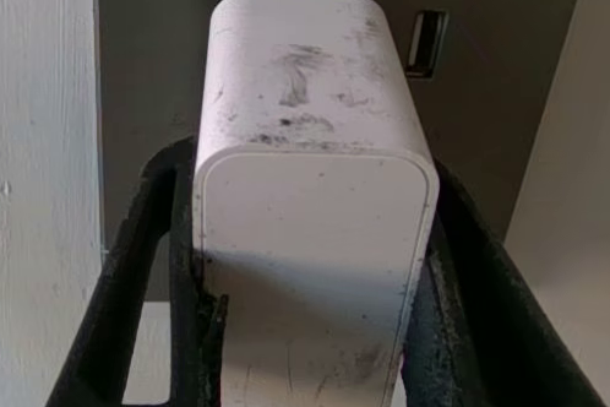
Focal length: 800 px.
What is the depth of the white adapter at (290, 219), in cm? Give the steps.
Real size: about 2.9 cm
Edges: (194, 215), (430, 227)
Size in the image = sqrt((430 - 194)^2 + (227 - 215)^2) = 236 px
Depth = focal length * real size / size in the image = 800 * 2.9 / 236 = 9.8 cm
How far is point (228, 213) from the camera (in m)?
0.098
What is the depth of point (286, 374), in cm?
11.4
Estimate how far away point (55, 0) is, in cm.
14.8
